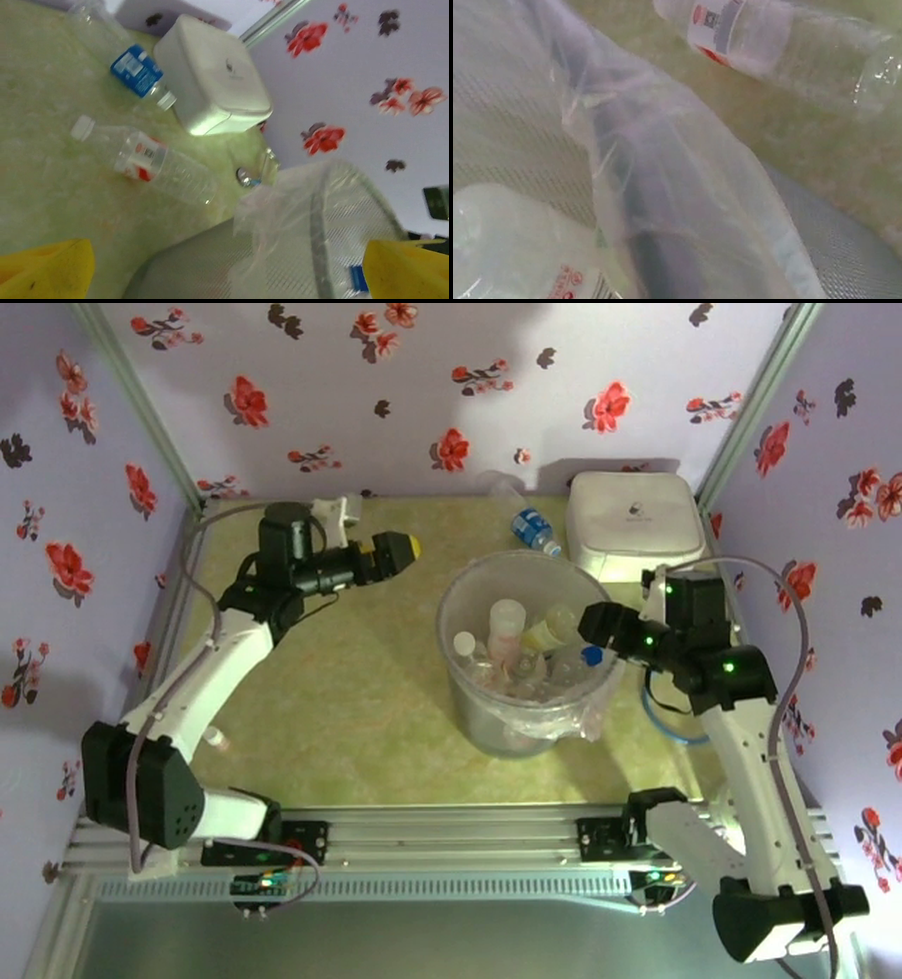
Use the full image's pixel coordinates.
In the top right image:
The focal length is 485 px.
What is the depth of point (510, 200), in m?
0.197
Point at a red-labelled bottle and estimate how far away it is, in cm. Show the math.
Pixel: (781, 36)
Edges: (759, 80), (792, 0)
Size in the image = √((792 - 759)² + (80 - 0)²) = 87 px
Actual size ≈ 6.0 cm
Distance = focal length × actual size / size in the image = 485 × 6.0 / 87 = 33.4 cm
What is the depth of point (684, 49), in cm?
44.8
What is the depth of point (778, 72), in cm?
34.8
